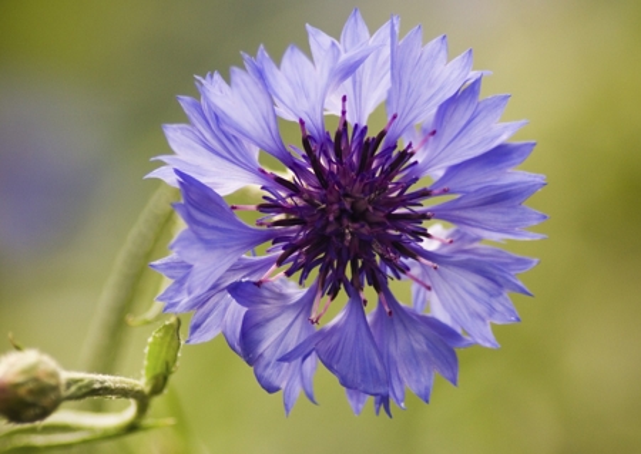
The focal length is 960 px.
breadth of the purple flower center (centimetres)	2
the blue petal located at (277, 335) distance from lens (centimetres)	9
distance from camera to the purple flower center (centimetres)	10
